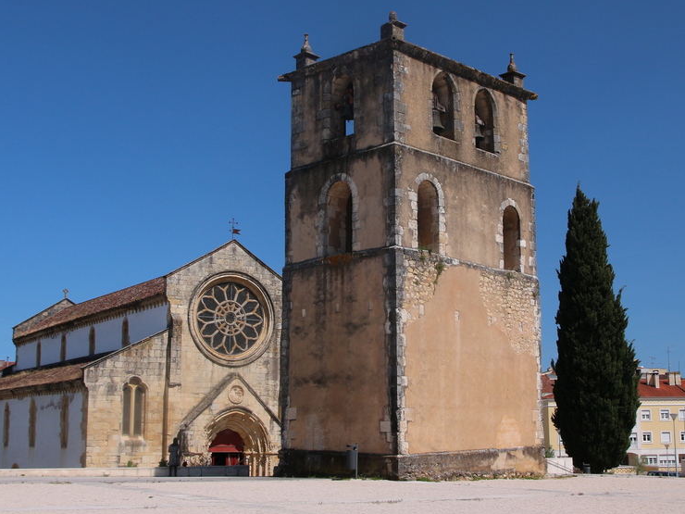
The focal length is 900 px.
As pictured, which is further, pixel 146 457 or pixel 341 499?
pixel 146 457

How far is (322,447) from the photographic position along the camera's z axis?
62.3 feet

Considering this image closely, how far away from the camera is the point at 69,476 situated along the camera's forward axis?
65.1 feet

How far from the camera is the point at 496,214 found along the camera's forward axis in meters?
20.7

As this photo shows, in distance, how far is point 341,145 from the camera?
1990cm

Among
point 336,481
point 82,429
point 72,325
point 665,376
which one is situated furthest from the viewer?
point 665,376

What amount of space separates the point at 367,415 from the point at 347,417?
0.55 m

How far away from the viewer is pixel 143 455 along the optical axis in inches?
1247

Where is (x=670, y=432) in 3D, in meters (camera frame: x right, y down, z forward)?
(24.53, 13.08, 66.98)

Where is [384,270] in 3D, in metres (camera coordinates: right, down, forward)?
(0.85, 0.28, 18.24)

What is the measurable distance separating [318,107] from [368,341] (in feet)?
18.5

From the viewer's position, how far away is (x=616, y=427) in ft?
85.4

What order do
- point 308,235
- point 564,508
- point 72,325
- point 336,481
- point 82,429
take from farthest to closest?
point 72,325, point 82,429, point 308,235, point 336,481, point 564,508

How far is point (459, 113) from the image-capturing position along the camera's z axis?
66.7 feet

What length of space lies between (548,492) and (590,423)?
37.6 feet

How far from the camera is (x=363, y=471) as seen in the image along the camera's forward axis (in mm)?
17903

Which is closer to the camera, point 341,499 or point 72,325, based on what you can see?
point 341,499

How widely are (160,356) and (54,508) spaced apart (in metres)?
22.0

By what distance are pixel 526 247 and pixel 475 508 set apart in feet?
34.6

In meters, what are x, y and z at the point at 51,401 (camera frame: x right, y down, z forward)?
(-10.63, 5.27, 33.55)

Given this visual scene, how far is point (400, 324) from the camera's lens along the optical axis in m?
17.9

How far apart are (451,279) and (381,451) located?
393cm

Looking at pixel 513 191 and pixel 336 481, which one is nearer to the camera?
pixel 336 481
